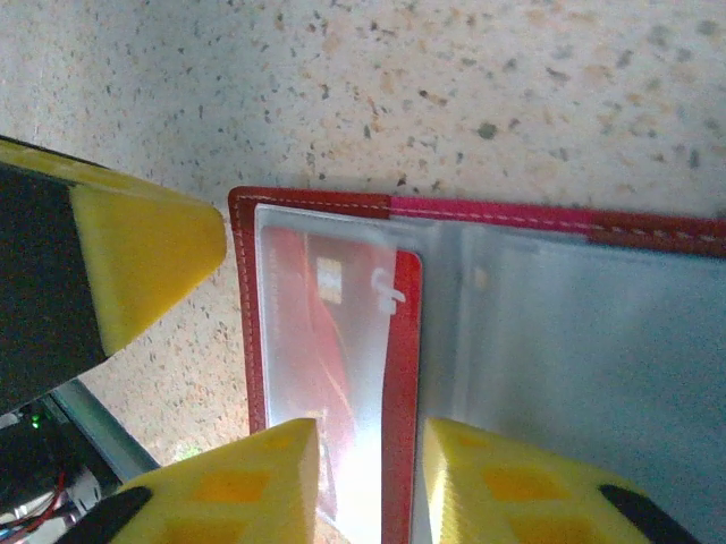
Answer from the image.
Measured from the camera, is the surface at (107, 482) farther than the surface at (248, 104)?
[A] Yes
[B] No
Answer: [A]
Measured from the camera, is the red credit card at (339, 329) farther than the surface at (388, 48)?
[A] No
[B] Yes
Answer: [B]
Measured from the camera, is the surface at (89, 416) farther than the surface at (473, 118)?
[A] No
[B] Yes
Answer: [B]
Measured from the camera, is the surface at (277, 126) farther than the surface at (548, 248)?
[A] Yes
[B] No
Answer: [A]
Let me check the distance from the red credit card at (339, 329) to the surface at (473, 118).
[A] 0.8 in
[B] 0.5 in
[C] 1.4 in
[D] 2.4 in
Answer: [D]
The surface at (89, 416) and the surface at (248, 104): distance?
[A] 22.7 in
[B] 11.1 in
Answer: [B]
In the actual world, the surface at (107, 482) is how far from the surface at (548, 248)?
[A] 23.6 in
[B] 13.3 in
Answer: [B]
Distance of the surface at (277, 126) relative to the surface at (388, 48)?
[A] 3.7 in
[B] 2.5 in
[C] 1.7 in
[D] 1.1 in
Answer: [C]
